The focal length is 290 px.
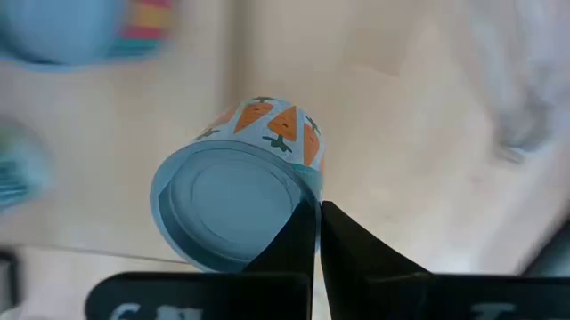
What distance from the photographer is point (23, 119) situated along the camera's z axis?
0.565ft

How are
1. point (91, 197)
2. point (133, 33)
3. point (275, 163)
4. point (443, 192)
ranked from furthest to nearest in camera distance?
1. point (443, 192)
2. point (91, 197)
3. point (133, 33)
4. point (275, 163)

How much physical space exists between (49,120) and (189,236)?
130mm

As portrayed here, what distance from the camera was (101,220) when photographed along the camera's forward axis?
0.650ft

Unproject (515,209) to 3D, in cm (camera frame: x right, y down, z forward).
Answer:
(20.3, 4.1, 25.5)

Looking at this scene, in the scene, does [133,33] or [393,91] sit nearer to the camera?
[133,33]

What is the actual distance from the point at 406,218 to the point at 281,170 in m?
0.195

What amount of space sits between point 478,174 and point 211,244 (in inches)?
8.99

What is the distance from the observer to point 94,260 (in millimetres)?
210

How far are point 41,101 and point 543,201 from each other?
0.388 m

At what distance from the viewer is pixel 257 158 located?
107mm

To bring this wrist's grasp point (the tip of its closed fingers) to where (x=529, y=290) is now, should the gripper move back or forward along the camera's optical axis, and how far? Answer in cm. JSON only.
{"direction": "back", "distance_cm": 7.4}

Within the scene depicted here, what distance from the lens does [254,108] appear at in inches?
4.91

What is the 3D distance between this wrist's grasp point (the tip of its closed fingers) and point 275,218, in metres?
0.017

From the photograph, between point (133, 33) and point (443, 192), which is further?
point (443, 192)

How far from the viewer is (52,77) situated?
0.539ft

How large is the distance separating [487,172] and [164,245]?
0.264 metres

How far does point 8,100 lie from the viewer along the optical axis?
0.168 meters

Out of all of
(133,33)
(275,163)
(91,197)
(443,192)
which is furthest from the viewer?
(443,192)

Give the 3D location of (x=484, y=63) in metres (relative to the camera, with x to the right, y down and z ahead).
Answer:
(0.142, -0.072, 0.207)

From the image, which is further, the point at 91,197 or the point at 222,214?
the point at 91,197

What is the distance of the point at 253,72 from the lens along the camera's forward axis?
20.7 centimetres

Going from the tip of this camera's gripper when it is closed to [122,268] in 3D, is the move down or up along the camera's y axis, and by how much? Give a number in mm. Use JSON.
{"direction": "down", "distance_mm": 59}

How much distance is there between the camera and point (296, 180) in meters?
0.101

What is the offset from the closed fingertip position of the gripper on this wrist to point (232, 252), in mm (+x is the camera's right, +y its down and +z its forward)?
(-33, 19, 13)

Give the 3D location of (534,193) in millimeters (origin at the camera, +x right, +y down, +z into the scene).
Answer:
(216, 26, 249)

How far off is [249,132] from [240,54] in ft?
0.395
